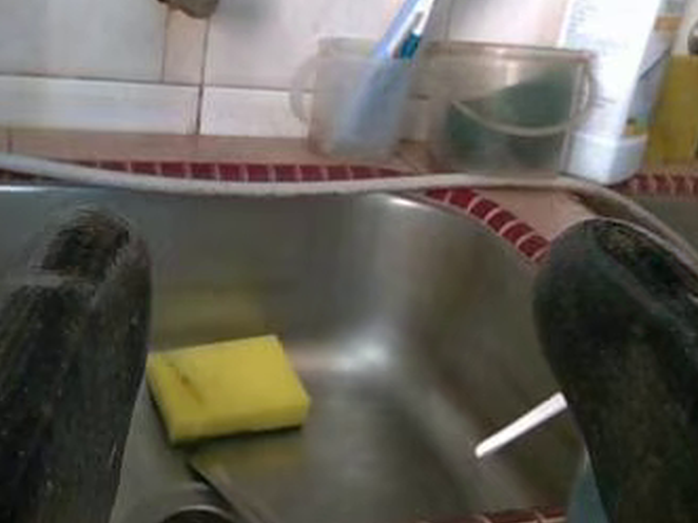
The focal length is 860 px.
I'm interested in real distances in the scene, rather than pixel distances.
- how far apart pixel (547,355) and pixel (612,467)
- 2.1 centimetres
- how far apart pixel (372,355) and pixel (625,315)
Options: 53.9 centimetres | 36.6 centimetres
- 53.9 centimetres
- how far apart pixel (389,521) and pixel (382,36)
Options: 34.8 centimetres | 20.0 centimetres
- 34.8 centimetres
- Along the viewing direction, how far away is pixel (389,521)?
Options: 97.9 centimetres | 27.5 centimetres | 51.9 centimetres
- 51.9 centimetres
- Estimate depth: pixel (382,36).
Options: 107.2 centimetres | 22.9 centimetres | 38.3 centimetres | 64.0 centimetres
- 64.0 centimetres
